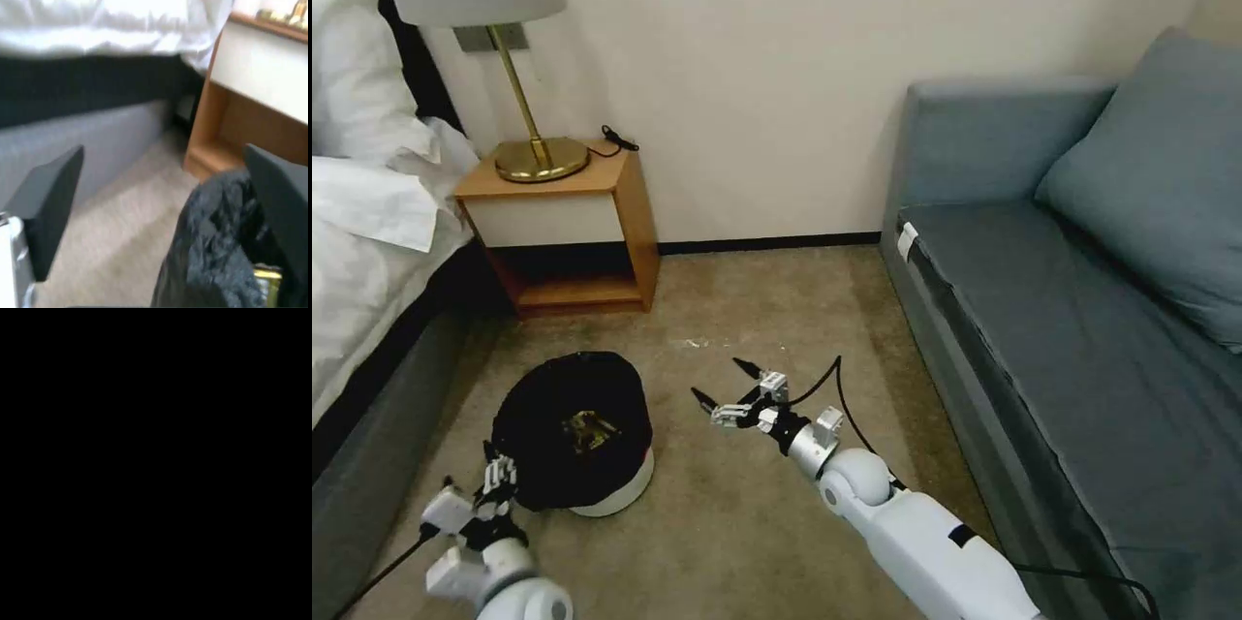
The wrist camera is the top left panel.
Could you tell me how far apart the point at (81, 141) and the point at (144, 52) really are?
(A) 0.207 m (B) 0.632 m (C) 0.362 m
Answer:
(A)
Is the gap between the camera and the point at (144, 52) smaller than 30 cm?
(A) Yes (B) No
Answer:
(B)
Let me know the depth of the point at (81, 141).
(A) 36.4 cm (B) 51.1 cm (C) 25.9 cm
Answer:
(B)
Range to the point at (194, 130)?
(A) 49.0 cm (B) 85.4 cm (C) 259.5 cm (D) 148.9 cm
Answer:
(B)
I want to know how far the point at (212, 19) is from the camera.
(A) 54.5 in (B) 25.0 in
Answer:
(B)
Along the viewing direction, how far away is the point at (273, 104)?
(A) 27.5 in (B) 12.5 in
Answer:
(A)
